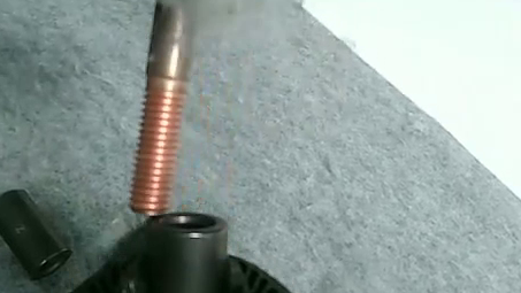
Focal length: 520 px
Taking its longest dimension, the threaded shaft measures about 2 in.
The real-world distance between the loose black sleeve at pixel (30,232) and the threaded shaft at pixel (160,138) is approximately 4 in.
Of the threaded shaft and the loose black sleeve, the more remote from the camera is the loose black sleeve.
